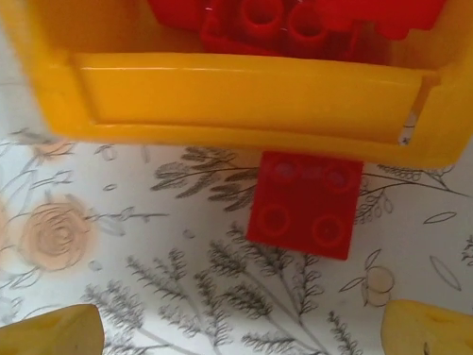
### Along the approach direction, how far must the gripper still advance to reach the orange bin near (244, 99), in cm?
Approximately 2.9 cm.

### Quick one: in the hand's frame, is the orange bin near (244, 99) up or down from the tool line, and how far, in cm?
4.9 cm up.

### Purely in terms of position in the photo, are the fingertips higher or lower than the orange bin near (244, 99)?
Lower.

